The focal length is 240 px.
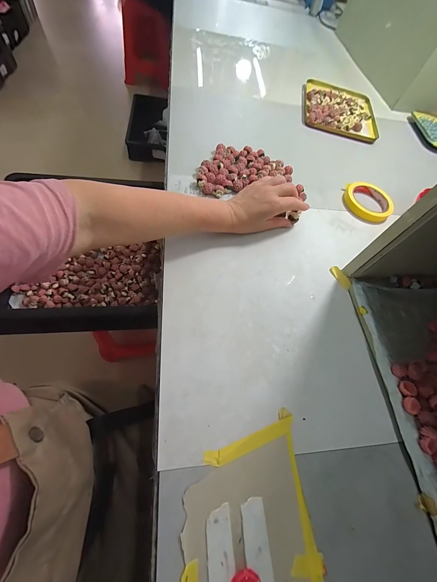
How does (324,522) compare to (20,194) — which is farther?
(324,522)

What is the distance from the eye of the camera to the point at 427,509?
0.26 m

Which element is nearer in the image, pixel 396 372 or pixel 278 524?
pixel 278 524

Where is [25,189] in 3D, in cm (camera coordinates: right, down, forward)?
(-16.6, -8.7, 20.6)

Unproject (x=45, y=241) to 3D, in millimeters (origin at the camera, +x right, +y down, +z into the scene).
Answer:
(-149, -43, 208)

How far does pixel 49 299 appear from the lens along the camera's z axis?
23.10 inches

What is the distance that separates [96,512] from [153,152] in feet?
5.59

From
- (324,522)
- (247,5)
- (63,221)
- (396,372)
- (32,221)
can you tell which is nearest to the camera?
(32,221)

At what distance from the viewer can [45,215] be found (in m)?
0.21

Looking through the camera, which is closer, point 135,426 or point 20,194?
point 20,194

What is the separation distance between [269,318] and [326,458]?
17.6 cm

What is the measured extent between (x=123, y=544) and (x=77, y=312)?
37.1cm

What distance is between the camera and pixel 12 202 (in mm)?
190

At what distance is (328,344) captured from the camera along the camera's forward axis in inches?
13.44

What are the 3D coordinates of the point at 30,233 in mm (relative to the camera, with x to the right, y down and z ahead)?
(-153, -47, 195)

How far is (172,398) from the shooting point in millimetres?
282

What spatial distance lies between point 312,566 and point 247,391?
162 millimetres

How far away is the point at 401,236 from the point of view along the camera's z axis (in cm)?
30.8

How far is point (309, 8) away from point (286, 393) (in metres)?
1.56

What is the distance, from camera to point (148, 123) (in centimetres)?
164.1

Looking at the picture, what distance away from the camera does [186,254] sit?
379mm

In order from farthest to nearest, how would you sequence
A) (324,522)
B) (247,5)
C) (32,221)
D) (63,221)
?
(247,5)
(324,522)
(63,221)
(32,221)

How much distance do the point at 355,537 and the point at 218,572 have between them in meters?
0.14
